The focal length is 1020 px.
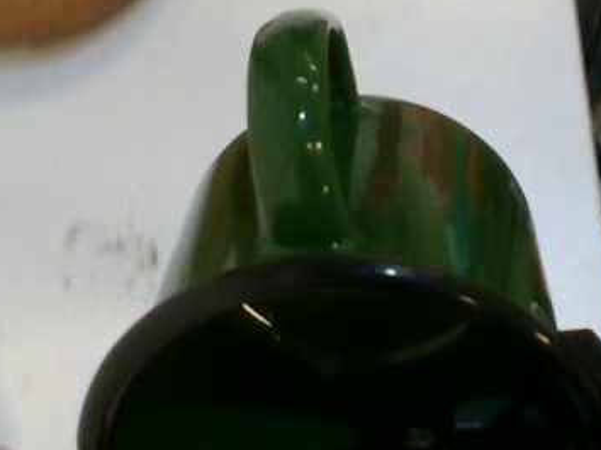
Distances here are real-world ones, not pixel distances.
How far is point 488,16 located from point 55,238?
178 millimetres

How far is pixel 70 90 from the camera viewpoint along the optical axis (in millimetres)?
381

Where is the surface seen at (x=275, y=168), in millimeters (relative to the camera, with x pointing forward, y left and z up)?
(141, 3, 8)

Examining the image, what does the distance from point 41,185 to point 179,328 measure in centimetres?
24.3

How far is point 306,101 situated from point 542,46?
0.26 m

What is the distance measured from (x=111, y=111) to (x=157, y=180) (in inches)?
1.23

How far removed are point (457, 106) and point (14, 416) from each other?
0.624ft

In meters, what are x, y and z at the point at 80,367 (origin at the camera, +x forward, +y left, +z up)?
(0.363, 0.075, -0.049)

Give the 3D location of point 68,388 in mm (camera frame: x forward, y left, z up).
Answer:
(362, 79, -56)

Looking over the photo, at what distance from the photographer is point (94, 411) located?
156 millimetres

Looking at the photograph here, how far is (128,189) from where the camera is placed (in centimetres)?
37.4

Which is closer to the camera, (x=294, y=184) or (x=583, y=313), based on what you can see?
(x=294, y=184)

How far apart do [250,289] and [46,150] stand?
256 millimetres

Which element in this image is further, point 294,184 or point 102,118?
point 102,118

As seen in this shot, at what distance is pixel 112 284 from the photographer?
0.37m

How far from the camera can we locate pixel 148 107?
1.245 feet

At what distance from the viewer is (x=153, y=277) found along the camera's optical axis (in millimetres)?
368

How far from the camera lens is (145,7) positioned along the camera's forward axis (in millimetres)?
386

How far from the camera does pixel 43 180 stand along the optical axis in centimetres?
37.6

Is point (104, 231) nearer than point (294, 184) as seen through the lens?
No

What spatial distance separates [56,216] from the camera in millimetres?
373
